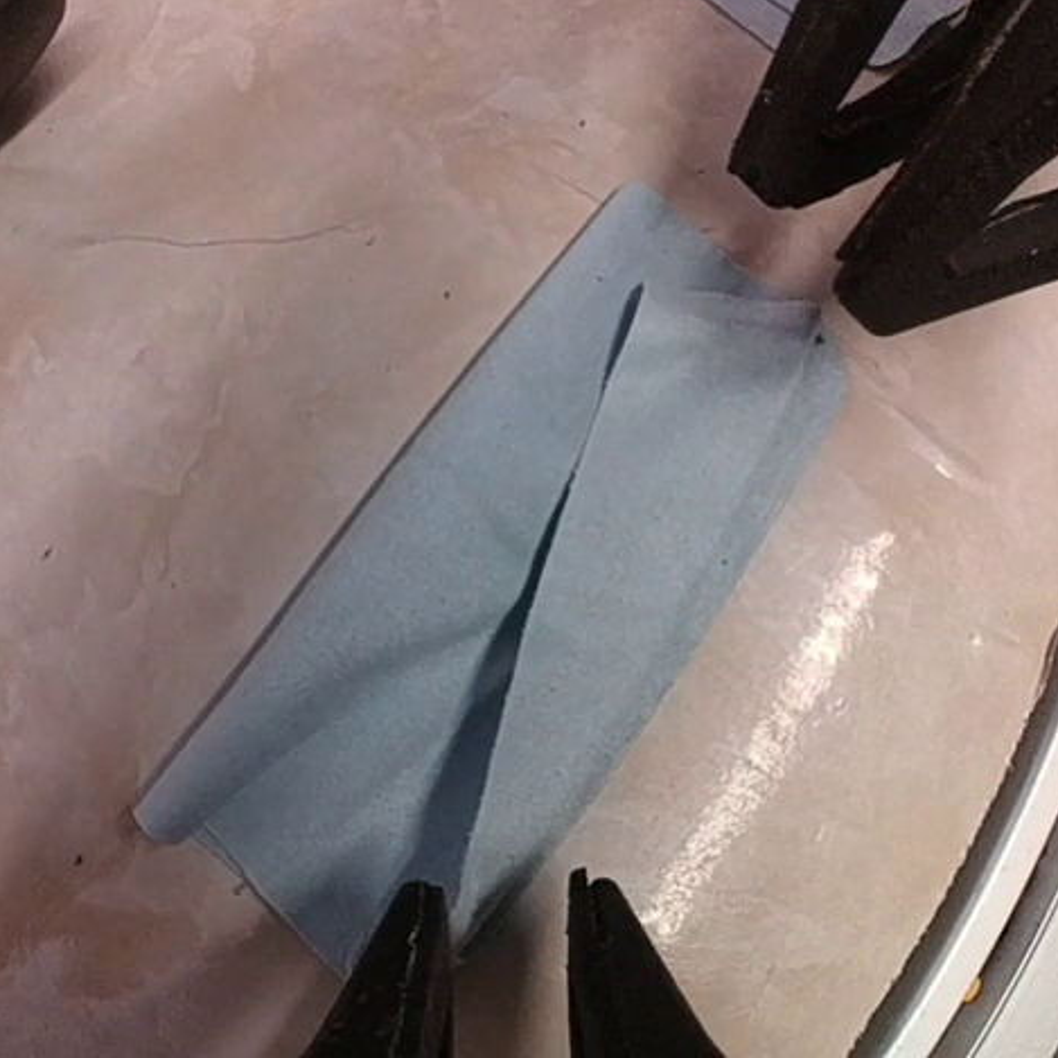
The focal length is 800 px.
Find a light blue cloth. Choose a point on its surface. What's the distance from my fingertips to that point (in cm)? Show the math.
Where the fingertips would meet: pixel (508, 912), depth ≈ 9.4 cm
Light blue cloth: pixel (492, 628), depth ≈ 12.0 cm
Ahead = object depth − fingertip depth = 12.0 − 9.4 = 2.6 cm
Right of the fingertips ≈ -0.2 cm
Down from the fingertips ≈ -3.4 cm
Straight-line distance = √(ahead² + right² + down²) = √(2.6² + (-0.2)² + (-3.4)²) = 4.3 cm
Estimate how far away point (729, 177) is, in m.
0.148
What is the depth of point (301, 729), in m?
0.115
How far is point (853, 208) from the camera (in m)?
0.147
